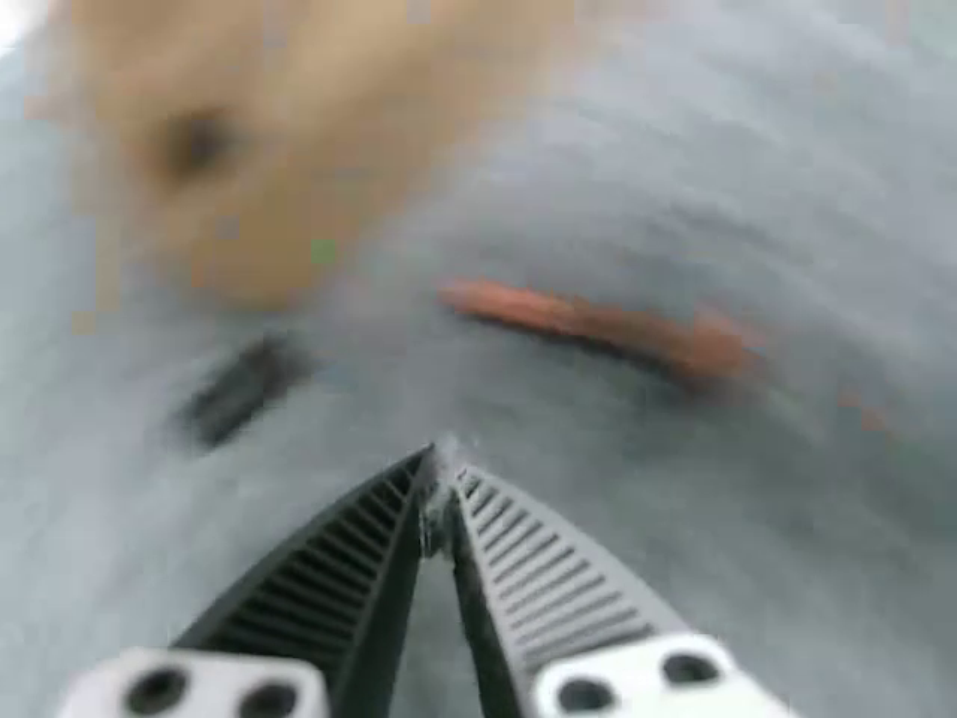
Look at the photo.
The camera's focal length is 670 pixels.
How far away from the viewer does the loose bolt sit?
about 6.5 in
In the actual world, the loose bolt at pixel column 597, row 322 is how far from the lone black sleeve at pixel column 239, row 392?
about 4.4 in
Before I go further, how long is the lone black sleeve?
about 1.8 in
